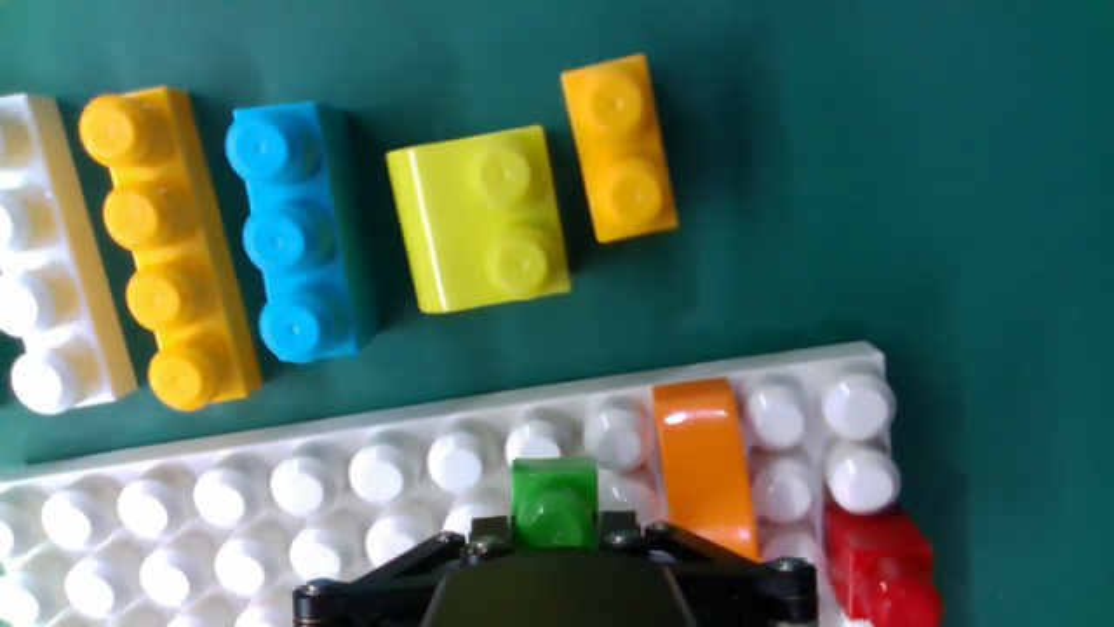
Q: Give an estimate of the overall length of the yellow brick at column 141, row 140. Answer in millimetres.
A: Approximately 120 mm
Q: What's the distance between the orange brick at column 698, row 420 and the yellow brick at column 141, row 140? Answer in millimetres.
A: Approximately 236 mm
